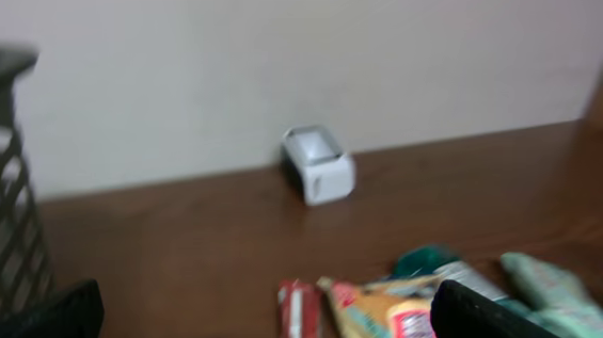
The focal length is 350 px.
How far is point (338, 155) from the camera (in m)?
0.574
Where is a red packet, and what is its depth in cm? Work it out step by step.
Pixel: (298, 293)
Edge pixels: (281, 324), (320, 323)
Size in the image = sqrt((320 - 281)^2 + (324 - 323)^2) = 39 px
Real size: about 4.0 cm
Depth = focal length * real size / size in the image = 350 * 4.0 / 39 = 35.9 cm
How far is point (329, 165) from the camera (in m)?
0.551
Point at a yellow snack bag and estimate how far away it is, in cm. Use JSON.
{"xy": [381, 309], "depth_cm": 31.0}
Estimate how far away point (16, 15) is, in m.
0.487
